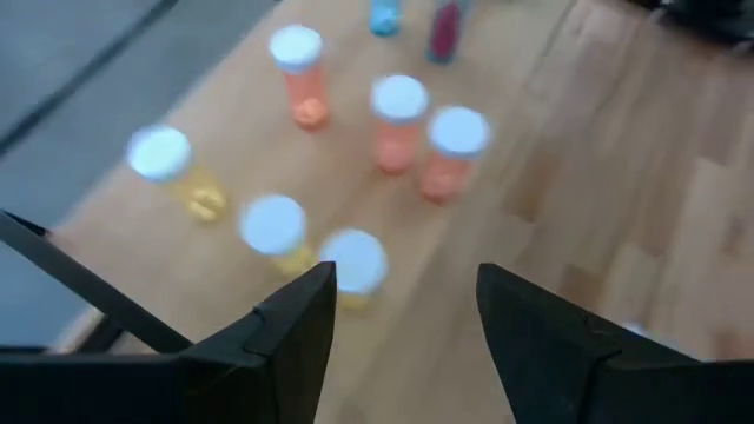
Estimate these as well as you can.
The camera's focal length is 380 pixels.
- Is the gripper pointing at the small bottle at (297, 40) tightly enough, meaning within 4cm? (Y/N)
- N
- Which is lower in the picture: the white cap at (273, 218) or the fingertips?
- the fingertips
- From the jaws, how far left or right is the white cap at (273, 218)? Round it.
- left: 6cm
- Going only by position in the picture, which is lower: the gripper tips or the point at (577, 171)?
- the gripper tips
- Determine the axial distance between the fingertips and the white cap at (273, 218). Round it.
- about 6cm
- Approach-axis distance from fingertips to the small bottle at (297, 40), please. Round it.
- about 12cm
